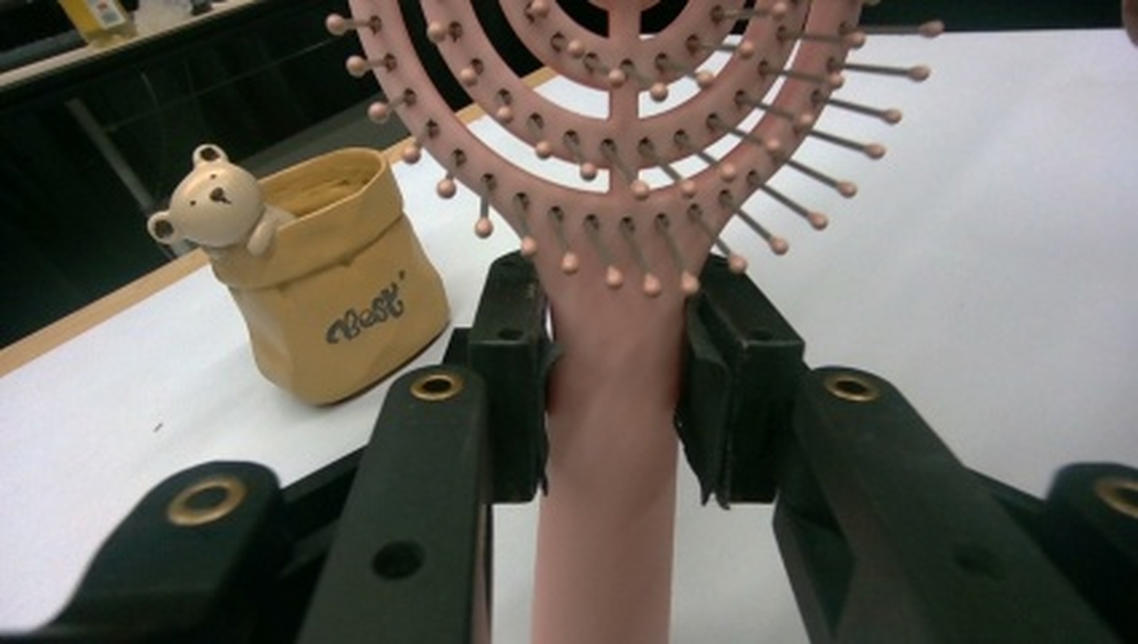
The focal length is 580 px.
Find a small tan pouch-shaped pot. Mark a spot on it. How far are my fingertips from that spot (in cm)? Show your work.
Where the fingertips would meet: at (621, 332), depth ≈ 11.2 cm
Small tan pouch-shaped pot: at (342, 296), depth ≈ 21.8 cm
Ahead = object depth - fingertip depth = 21.8 - 11.2 = 10.6 cm
Right of the fingertips ≈ -9.5 cm
Down from the fingertips ≈ -1.2 cm
Straight-line distance = √(ahead² + right² + down²) = √(10.6² + (-9.5)² + (-1.2)²) = 14.3 cm
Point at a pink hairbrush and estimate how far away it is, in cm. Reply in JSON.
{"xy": [610, 234], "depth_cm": 8.9}
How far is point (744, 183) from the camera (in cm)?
8.9
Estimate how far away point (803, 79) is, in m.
0.081
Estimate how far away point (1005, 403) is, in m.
0.174
